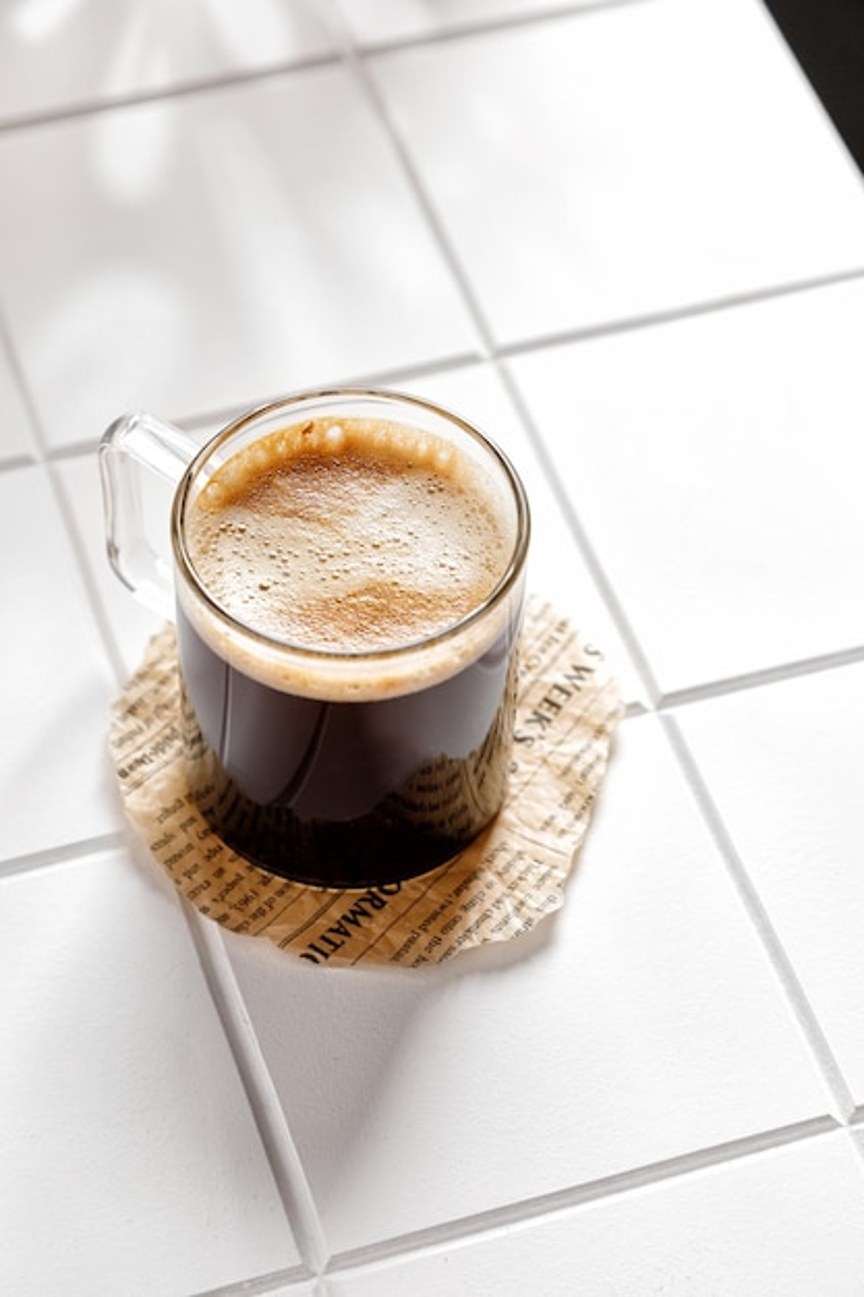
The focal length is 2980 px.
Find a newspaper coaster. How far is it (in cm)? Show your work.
Position in the image: (421, 902)
Edges: (148, 844), (595, 794)
Apparent size = sqrt((595 - 148)^2 + (844 - 794)^2) = 450 px
Real size ≈ 11.3 cm
Depth = focal length * real size / apparent size = 2980 * 11.3 / 450 = 74.8 cm
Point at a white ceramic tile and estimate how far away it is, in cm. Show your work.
Position in the image: (539, 1032)
Edges: (295, 1140), (755, 941)
Apparent size = sqrt((755 - 295)^2 + (1140 - 941)^2) = 501 px
Real size ≈ 12.1 cm
Depth = focal length * real size / apparent size = 2980 * 12.1 / 501 = 72.0 cm
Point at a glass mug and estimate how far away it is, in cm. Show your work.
Position in the image: (336, 626)
Edges: (282, 402), (394, 879)
Apparent size = sqrt((394 - 282)^2 + (879 - 402)^2) = 490 px
Real size ≈ 11.6 cm
Depth = focal length * real size / apparent size = 2980 * 11.6 / 490 = 70.5 cm
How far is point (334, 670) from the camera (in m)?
0.67
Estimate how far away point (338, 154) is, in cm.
90.6
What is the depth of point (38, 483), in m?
0.82
